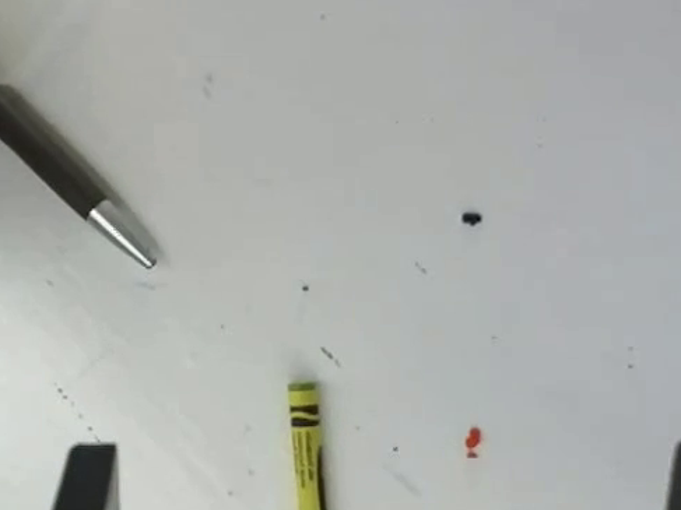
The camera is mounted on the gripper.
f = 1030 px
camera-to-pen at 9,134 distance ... 31.0 cm
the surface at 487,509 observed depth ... 30.7 cm
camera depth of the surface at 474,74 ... 31.5 cm
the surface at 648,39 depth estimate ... 31.3 cm
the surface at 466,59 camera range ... 31.5 cm
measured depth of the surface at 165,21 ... 31.8 cm
